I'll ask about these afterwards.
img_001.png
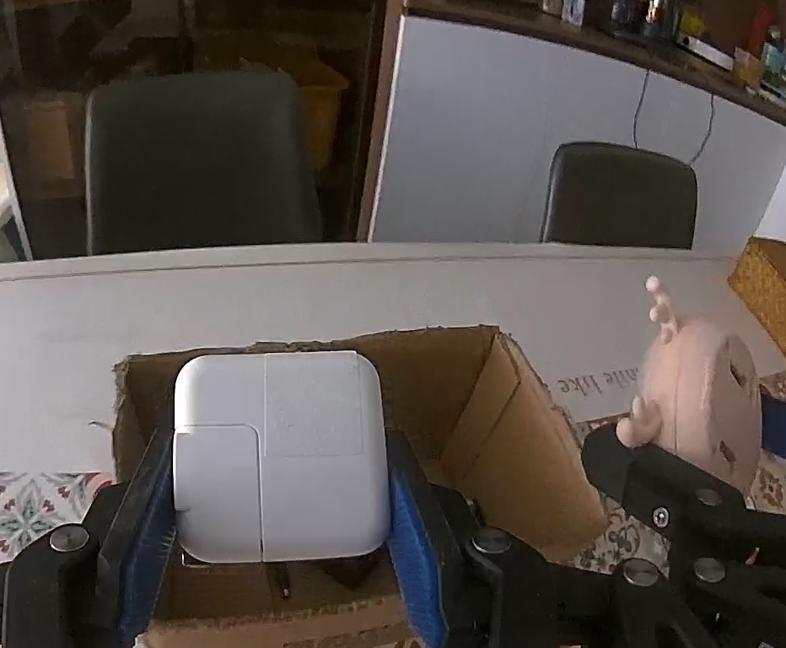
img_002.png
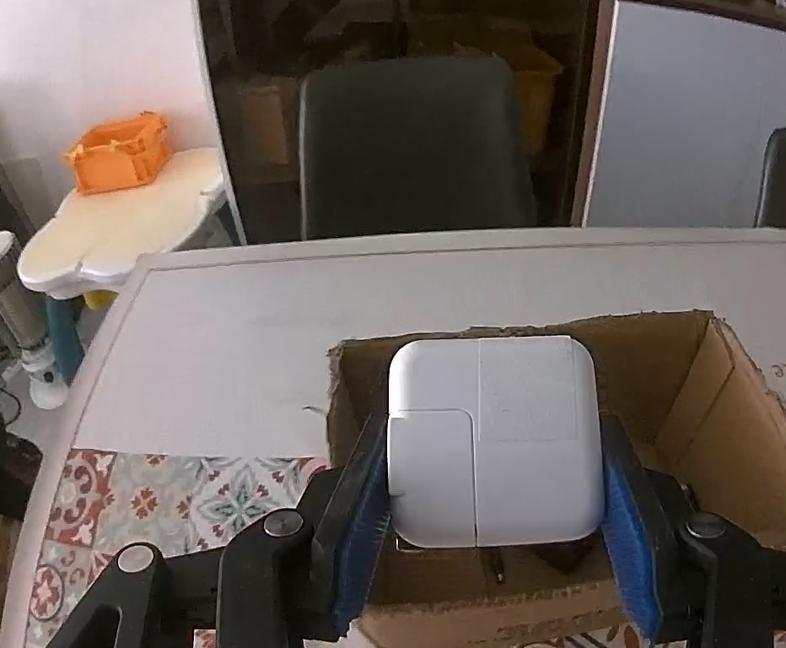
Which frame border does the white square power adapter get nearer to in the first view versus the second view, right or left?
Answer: left
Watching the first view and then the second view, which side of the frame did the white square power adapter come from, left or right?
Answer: left
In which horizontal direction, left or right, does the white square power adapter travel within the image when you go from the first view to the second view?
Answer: right
